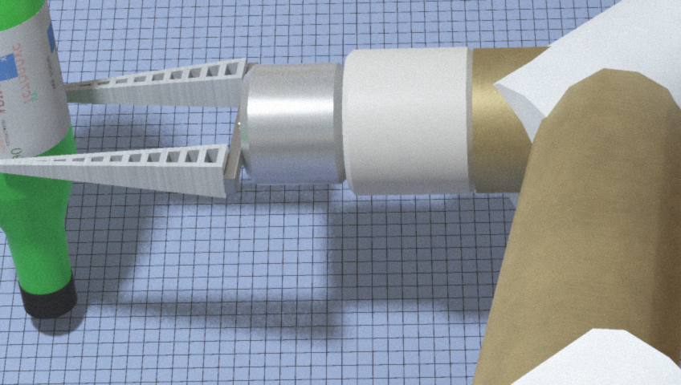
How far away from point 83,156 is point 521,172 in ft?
0.716

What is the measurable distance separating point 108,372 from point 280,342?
95 mm

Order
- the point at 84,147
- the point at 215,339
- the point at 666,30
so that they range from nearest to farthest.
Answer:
the point at 666,30 < the point at 215,339 < the point at 84,147

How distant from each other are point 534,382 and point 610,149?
232mm

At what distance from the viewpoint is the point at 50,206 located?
3.215 ft

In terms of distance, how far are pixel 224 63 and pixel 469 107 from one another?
5.90 inches

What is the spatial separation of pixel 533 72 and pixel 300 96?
0.115 m

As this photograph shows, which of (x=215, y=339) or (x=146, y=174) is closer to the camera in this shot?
(x=146, y=174)

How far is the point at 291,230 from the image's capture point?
1080 mm

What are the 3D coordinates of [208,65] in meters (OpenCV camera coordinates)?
(-0.070, -0.067, 0.995)

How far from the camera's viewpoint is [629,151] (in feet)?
2.638

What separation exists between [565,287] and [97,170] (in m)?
0.327

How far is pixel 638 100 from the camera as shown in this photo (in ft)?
2.834

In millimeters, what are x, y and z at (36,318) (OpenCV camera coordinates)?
(-167, 69, 1032)

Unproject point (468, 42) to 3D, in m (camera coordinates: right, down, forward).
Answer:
(0.079, -0.092, 1.157)

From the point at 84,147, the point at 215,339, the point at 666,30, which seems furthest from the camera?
the point at 84,147

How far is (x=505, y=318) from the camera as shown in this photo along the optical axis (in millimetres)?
686

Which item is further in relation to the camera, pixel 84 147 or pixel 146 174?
pixel 84 147

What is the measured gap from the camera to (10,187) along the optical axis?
3.147 feet

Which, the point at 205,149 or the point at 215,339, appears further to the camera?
the point at 215,339

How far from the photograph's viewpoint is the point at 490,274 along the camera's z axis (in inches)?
41.64

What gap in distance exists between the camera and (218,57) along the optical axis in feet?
3.798

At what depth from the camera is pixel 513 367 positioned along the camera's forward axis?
0.637 metres
